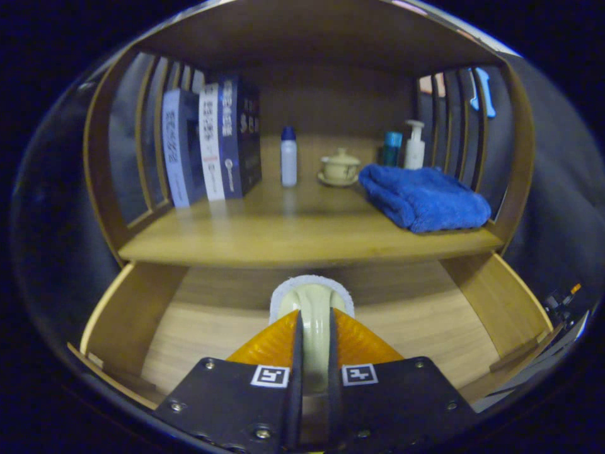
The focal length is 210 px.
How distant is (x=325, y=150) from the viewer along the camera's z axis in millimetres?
464

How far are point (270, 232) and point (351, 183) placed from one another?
0.23 m

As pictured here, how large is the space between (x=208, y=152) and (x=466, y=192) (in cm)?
43.0

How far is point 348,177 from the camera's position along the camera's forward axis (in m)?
0.38

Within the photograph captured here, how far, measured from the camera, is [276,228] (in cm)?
24.8

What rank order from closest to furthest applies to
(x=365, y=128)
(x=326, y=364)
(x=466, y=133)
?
1. (x=326, y=364)
2. (x=466, y=133)
3. (x=365, y=128)

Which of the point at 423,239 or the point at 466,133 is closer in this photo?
the point at 423,239

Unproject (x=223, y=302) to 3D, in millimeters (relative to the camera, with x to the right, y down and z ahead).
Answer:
(-125, 133, 285)

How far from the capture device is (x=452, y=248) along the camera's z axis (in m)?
0.20

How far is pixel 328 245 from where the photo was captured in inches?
8.36

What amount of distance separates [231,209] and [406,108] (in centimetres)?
50.5

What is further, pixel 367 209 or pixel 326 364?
pixel 367 209

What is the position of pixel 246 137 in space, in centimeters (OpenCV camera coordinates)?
(-10.6, -18.8, 33.8)

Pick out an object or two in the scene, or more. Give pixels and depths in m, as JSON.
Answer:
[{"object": "cream brush handle", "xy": [314, 314], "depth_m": 0.131}]

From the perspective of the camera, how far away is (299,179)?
470 millimetres

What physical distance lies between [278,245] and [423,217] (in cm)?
16.9

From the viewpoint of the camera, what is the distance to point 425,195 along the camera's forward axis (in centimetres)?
22.0

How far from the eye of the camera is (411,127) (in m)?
0.38
